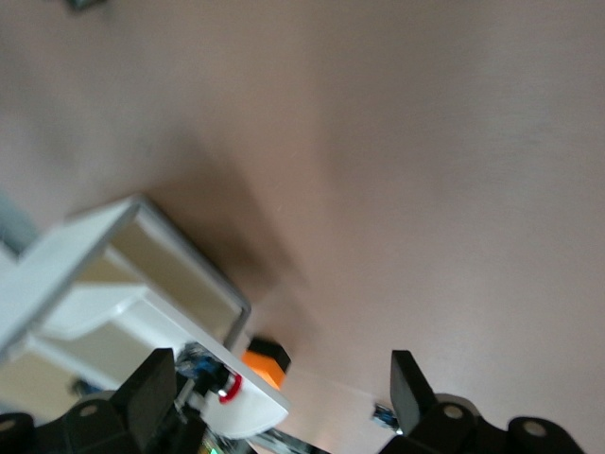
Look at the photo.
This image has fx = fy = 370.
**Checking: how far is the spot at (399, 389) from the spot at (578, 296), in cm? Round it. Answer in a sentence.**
A string stretched from the spot at (399, 389) to the spot at (578, 296) would measure 30 centimetres.

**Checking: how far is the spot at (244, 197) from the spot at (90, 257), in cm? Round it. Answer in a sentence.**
The direct distance between the spot at (244, 197) and the spot at (90, 257) works out to 21 centimetres.

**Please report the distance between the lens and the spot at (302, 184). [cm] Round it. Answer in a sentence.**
The spot at (302, 184) appears at a camera distance of 38 centimetres.

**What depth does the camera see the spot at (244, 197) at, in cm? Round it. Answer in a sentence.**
The estimated depth of the spot at (244, 197) from the camera is 44 centimetres.

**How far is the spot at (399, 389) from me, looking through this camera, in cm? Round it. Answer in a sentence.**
From the lens, the spot at (399, 389) is about 13 centimetres away.

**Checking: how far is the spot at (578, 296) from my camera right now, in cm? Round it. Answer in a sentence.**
From the lens, the spot at (578, 296) is about 34 centimetres away.

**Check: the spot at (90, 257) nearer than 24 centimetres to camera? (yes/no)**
No.

